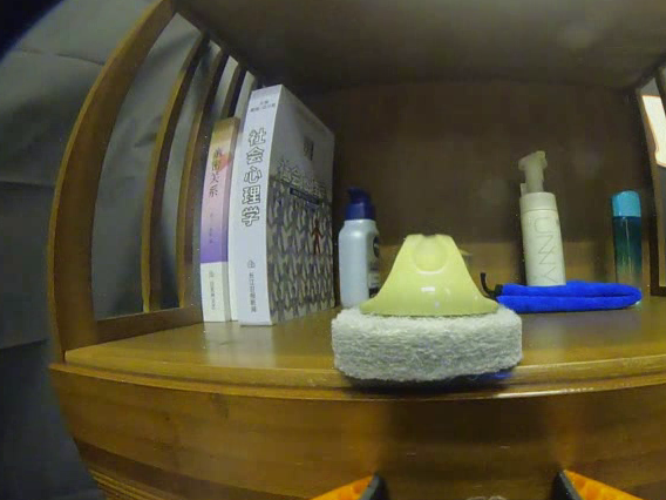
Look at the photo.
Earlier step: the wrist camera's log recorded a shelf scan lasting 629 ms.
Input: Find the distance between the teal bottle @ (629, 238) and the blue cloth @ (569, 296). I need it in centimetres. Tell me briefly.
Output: Best guess: 14 centimetres.
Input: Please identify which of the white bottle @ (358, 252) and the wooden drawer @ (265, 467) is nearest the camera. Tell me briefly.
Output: Pretty sure it's the wooden drawer.
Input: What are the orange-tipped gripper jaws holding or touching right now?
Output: The gripper isn't holding or touching anything.
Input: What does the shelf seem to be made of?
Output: It seems to be made of brown wood.
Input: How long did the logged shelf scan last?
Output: 629 ms
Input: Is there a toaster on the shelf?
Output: No, there isn't.
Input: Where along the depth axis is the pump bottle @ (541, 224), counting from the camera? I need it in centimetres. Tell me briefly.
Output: 36 centimetres from the camera.
